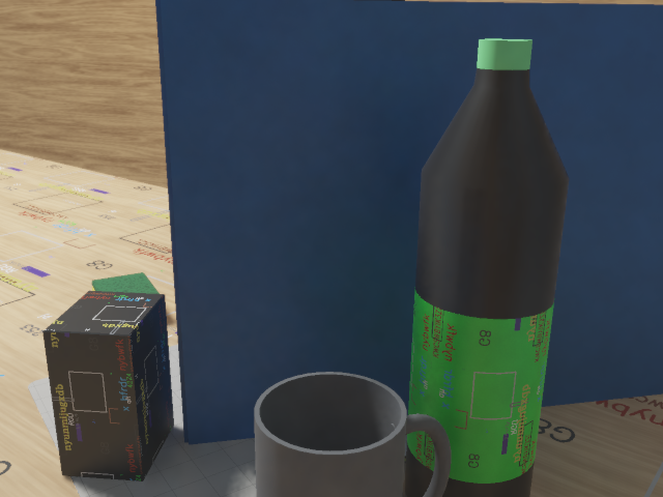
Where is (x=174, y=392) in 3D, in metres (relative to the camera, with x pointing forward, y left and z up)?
(0.618, 0.141, -0.130)

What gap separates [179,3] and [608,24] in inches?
12.09

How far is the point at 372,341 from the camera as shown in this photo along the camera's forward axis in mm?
548

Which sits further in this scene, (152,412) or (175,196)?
(152,412)

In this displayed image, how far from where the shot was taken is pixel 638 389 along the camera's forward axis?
620 mm

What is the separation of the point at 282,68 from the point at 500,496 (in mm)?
318

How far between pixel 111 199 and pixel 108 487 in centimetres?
85.4

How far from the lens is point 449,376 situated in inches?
16.80

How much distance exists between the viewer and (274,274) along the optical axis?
1.684 ft

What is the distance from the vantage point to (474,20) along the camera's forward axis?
1.589 ft

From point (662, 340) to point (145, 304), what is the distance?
1.449 ft

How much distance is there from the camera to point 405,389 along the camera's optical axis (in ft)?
1.868

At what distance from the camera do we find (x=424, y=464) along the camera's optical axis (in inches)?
18.07

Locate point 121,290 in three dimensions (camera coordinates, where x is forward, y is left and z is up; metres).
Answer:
(0.778, 0.238, -0.048)

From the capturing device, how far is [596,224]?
557 mm

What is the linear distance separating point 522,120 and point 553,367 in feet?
0.921

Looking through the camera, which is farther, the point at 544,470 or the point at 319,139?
the point at 544,470

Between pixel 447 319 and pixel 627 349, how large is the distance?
268 mm

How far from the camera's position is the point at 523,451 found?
445 mm

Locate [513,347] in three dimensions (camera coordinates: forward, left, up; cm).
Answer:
(41.3, -10.9, -5.9)
